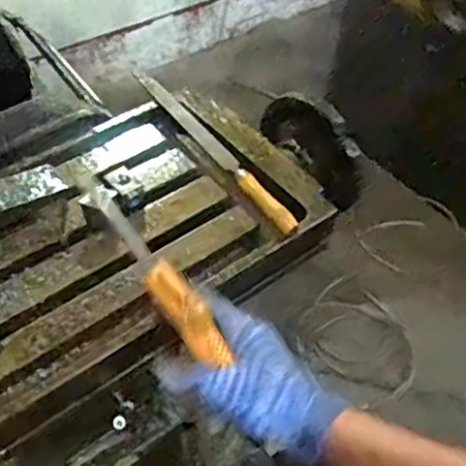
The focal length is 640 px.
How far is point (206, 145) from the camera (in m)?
0.658
